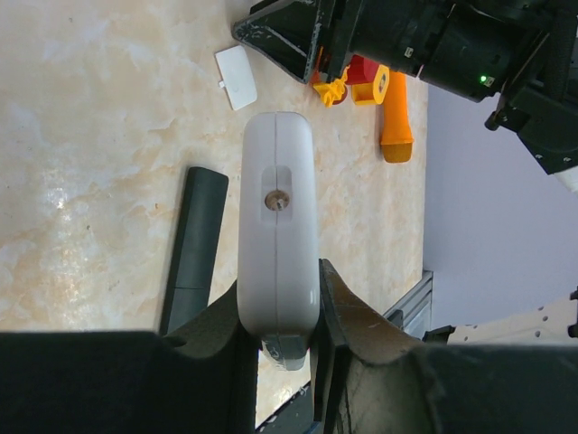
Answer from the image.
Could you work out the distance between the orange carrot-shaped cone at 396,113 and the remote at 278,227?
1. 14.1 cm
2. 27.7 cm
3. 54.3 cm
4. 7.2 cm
3

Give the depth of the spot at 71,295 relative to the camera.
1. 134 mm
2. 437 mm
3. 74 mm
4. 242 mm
4

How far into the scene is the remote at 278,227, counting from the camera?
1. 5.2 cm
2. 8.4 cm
2

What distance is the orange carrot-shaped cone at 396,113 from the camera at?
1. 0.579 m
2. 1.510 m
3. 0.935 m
1

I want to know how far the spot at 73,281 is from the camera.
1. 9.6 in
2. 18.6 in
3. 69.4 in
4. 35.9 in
1

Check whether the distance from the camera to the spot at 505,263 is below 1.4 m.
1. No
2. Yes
2

